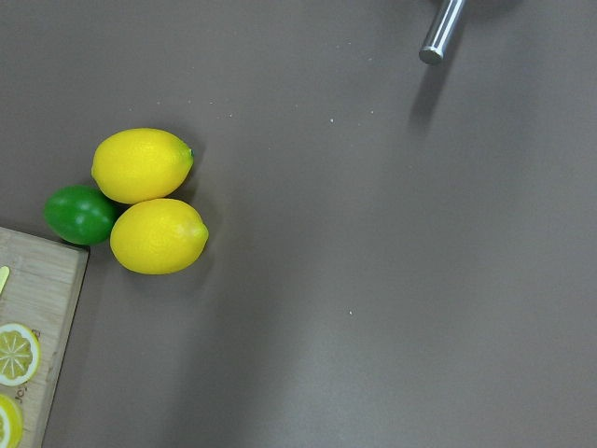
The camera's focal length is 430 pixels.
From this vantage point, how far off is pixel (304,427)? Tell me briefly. 15.0 in or so.
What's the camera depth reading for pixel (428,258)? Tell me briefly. Close to 14.8 in.
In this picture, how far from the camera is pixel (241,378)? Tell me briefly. I'd estimate 15.5 in.
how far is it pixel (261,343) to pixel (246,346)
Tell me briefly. Just about 0.6 in.
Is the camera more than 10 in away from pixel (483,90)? Yes
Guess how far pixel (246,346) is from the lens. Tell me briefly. It's about 15.5 in away.
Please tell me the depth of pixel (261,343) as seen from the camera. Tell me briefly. That's 15.5 in.
